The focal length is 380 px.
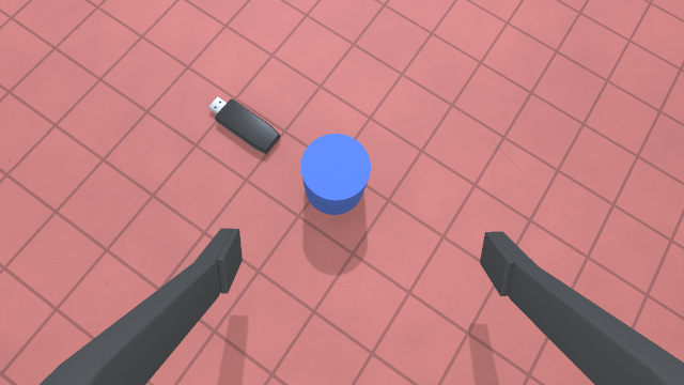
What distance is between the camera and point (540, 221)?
19.0cm

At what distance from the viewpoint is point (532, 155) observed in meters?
0.199

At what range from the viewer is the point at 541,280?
0.118 meters

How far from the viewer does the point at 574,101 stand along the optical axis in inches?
8.19

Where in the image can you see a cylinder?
(335, 173)

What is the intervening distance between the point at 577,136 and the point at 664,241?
6.6 cm

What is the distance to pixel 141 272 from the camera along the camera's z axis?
0.577 feet

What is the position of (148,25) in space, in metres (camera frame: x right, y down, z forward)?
(-0.107, -0.092, 0.209)

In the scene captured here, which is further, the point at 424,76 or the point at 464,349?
the point at 424,76

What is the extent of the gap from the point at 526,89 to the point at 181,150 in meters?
0.187

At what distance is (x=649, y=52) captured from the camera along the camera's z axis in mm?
218

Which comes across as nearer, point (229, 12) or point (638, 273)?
point (638, 273)

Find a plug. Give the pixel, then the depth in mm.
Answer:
(245,124), 190 mm

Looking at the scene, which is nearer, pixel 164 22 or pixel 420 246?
pixel 420 246

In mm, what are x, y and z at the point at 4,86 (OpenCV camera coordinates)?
(-175, -55, 196)

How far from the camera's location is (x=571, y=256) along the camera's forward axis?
7.34 inches

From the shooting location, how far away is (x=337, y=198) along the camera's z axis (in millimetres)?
157

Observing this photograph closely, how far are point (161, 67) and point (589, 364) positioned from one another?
0.222 meters

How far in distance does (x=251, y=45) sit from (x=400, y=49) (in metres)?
0.082
